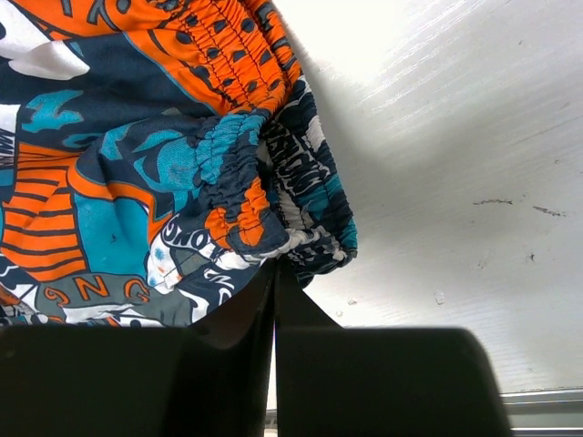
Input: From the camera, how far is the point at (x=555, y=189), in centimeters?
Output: approx. 14.3 centimeters
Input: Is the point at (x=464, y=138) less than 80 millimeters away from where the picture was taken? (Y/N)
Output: N
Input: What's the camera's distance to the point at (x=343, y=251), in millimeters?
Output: approx. 147 millimeters
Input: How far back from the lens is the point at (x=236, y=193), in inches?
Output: approx. 5.4 inches
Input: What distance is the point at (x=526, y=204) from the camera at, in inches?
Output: approx. 5.9 inches
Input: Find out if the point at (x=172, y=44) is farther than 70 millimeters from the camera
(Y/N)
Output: Y
